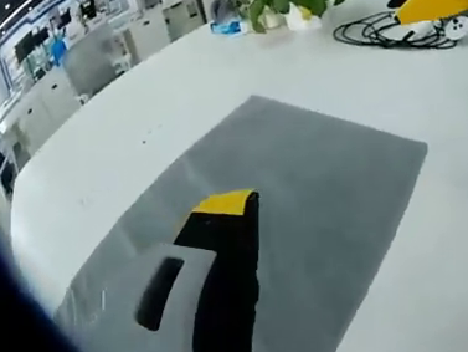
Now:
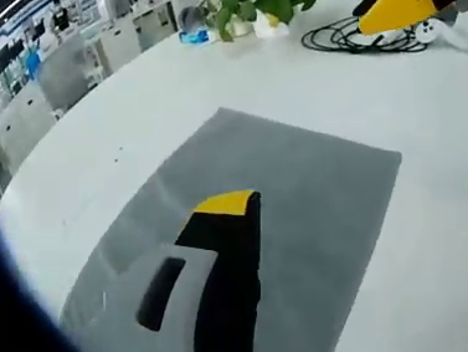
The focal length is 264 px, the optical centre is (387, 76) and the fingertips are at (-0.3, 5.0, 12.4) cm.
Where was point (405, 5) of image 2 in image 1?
out of view
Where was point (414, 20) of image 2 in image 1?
[448, 13]
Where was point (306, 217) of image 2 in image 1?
[329, 203]
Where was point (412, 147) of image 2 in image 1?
[439, 141]
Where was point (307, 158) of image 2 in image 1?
[335, 147]
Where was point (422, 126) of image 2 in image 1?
[449, 121]
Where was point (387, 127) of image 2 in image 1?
[415, 120]
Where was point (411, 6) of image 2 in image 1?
out of view
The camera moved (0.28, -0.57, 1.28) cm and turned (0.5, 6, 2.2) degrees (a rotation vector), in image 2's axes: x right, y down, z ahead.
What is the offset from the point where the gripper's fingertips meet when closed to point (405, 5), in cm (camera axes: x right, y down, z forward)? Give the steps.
In image 1: out of view, so can't triangulate
Depth ≈ 15.9 cm
Right of the camera = (x - centre x) × depth / focal length = (405 - 387) × 15.9 / 264 = 1.1 cm
Down from the camera = (y - centre y) × depth / focal length = (5 - 76) × 15.9 / 264 = -4.3 cm
Offset = (right, down, depth) - fingertips = (1.1, -4.3, 15.9) - (-0.3, 5.0, 12.4) = (1.4, -9.3, 3.5) cm
Between the fingers? no
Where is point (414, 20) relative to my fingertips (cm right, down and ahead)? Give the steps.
In image 1: (448, 13)
Lens distortion: small
Without the rotation = (448, 13) rotated by (-0.5, -6, -2.2) degrees = (417, 15)
Parallax in y = 15 - 20 = -5 px, too small to triangulate
Depth ≈ 16.3 cm
Right of the camera = (x - centre x) × depth / focal length = (414 - 387) × 16.3 / 264 = 1.7 cm
Down from the camera = (y - centre y) × depth / focal length = (20 - 76) × 16.3 / 264 = -3.5 cm
Offset = (right, down, depth) - fingertips = (1.7, -3.5, 16.3) - (-0.3, 5.0, 12.4) = (2.0, -8.5, 3.9) cm
Between the fingers? no
